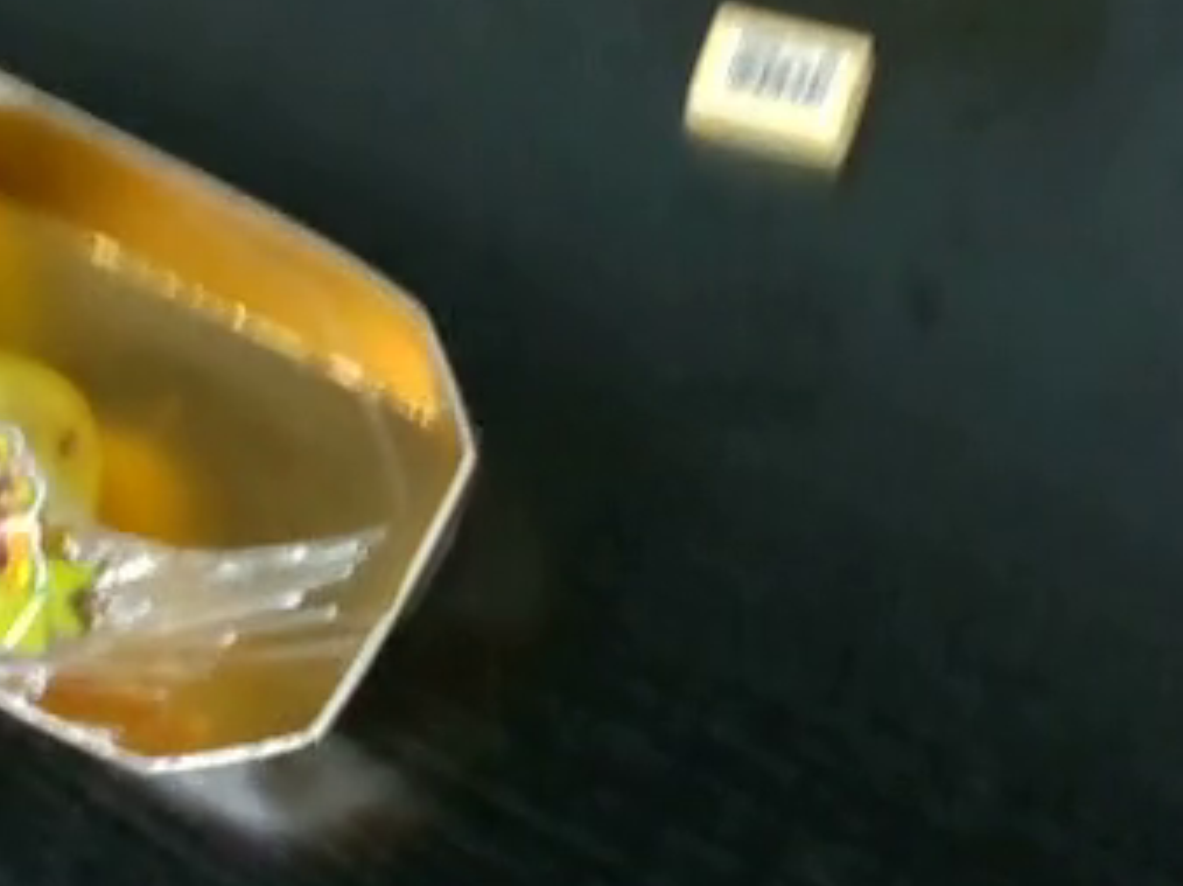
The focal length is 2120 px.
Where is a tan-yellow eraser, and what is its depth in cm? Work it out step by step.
Pixel: (778, 85)
Edges: (698, 66), (861, 105)
Size in pixels = sqrt((861 - 698)^2 + (105 - 66)^2) = 168 px
Real size: about 3.5 cm
Distance from the camera = focal length * real size / size in pixels = 2120 * 3.5 / 168 = 44.2 cm
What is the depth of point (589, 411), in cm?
42.4
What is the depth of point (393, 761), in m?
0.41
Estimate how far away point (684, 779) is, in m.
0.40
